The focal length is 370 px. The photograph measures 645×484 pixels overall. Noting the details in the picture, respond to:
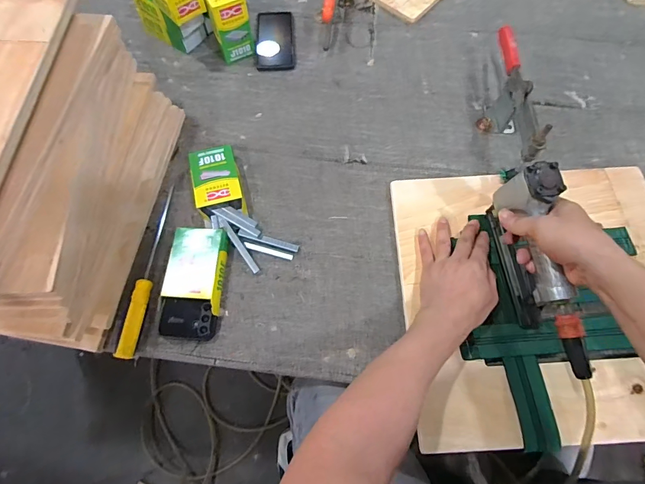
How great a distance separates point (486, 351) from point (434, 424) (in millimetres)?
121

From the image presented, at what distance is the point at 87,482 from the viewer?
987 millimetres

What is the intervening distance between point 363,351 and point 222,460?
66.0 centimetres

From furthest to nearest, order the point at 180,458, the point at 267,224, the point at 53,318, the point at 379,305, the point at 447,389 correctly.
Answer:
the point at 180,458 > the point at 267,224 > the point at 379,305 > the point at 447,389 > the point at 53,318

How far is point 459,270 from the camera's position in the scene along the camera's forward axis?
505mm

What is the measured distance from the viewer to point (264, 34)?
780 millimetres

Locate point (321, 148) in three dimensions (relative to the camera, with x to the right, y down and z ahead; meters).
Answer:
(-0.002, -0.169, 0.665)

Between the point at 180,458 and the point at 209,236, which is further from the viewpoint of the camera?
the point at 180,458

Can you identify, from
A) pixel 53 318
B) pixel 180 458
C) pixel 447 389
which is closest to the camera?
pixel 53 318

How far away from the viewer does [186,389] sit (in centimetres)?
97.1

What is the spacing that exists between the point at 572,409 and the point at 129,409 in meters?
1.092

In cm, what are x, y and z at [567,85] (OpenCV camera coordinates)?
(46.8, -29.9, 70.3)

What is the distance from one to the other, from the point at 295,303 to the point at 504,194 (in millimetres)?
335

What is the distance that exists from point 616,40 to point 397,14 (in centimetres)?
45.5

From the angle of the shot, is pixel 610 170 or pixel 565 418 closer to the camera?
pixel 565 418

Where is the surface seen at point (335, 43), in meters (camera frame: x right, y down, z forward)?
(0.028, -0.413, 0.766)

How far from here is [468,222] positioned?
586mm

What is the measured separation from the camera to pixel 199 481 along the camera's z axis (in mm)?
910

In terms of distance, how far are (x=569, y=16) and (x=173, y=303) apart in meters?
0.972

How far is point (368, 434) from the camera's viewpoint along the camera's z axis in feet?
1.119

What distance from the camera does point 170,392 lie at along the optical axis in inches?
38.17

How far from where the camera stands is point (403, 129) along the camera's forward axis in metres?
0.680

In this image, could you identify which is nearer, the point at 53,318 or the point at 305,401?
the point at 53,318
